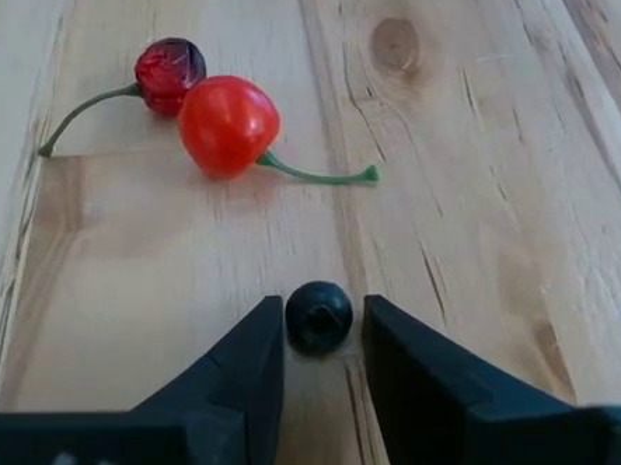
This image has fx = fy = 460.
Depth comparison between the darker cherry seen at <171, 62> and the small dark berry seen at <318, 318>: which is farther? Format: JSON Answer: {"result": "darker cherry"}
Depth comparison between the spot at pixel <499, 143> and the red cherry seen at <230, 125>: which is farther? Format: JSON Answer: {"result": "spot at pixel <499, 143>"}
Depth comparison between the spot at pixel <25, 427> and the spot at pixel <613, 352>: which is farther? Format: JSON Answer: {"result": "spot at pixel <613, 352>"}
